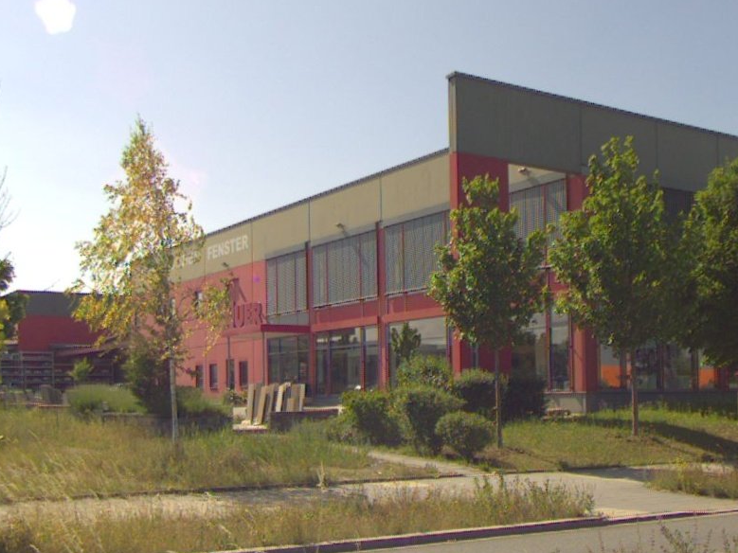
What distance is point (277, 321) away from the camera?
5058 centimetres

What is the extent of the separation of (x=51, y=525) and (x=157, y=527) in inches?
43.5

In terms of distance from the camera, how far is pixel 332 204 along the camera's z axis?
49.6 metres

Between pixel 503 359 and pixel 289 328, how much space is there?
21805mm

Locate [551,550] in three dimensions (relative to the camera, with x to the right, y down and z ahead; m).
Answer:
(1.85, 2.67, 9.35)

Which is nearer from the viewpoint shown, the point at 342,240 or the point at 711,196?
the point at 711,196

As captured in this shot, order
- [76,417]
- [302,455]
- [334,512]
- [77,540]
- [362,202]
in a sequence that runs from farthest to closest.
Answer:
[362,202]
[76,417]
[302,455]
[334,512]
[77,540]

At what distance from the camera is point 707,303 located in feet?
99.1

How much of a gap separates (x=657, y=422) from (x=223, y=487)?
16.5m

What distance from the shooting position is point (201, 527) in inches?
374

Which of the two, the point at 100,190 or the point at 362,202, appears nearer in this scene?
the point at 100,190

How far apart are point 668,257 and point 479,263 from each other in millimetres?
6028

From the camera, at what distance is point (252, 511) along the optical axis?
11778mm

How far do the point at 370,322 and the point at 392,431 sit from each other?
97.2 feet

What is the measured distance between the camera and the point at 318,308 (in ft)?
166

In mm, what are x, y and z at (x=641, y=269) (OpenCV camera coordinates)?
(7080, -148, 24816)

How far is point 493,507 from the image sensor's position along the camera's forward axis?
458 inches

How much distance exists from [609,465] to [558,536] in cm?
1042

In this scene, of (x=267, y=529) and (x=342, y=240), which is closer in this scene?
(x=267, y=529)

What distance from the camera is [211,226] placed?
202ft

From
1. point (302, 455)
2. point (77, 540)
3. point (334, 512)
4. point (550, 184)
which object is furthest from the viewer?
point (550, 184)

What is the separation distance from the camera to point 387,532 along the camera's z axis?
10234mm

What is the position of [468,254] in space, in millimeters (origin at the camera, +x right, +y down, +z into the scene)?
(2305, -479, 22105)
